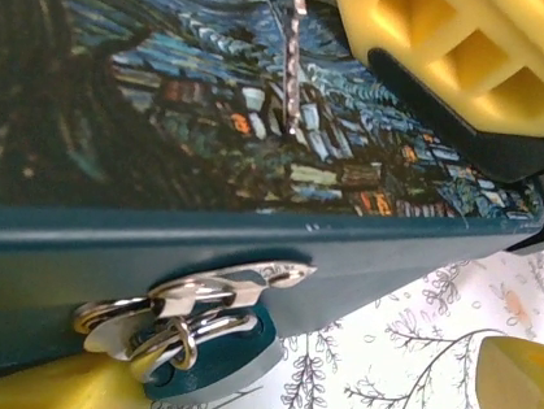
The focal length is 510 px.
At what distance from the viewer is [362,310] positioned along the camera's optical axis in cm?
17.2

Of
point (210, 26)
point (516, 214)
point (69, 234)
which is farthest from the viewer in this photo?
point (516, 214)

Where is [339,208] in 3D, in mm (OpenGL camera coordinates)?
(9, 0, -65)

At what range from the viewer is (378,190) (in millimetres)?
72

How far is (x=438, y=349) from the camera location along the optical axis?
18.8 centimetres

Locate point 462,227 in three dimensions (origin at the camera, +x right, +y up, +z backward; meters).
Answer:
(0.032, -0.004, -0.083)

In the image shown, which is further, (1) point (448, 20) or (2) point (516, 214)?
(2) point (516, 214)

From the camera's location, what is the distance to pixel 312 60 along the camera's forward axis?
0.255 ft

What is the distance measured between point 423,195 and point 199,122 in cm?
4.0

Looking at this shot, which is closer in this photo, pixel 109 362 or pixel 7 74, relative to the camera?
pixel 7 74

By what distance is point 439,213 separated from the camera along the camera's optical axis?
80mm

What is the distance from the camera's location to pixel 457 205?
8.5 cm

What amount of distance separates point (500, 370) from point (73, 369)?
6.9 cm

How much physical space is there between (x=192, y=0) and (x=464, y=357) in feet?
0.58

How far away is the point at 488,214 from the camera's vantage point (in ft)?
0.30

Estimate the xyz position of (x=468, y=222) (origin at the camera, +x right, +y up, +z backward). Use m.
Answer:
(0.034, -0.003, -0.085)

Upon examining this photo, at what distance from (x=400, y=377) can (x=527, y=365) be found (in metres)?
0.10

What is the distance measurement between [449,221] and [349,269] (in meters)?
0.02

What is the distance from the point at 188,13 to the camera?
0.06 meters

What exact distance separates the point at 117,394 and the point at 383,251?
0.05m

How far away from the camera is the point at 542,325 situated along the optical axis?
251mm

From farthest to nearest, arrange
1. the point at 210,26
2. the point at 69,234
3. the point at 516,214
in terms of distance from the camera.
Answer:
the point at 516,214 > the point at 210,26 > the point at 69,234

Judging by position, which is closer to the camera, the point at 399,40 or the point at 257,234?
the point at 257,234
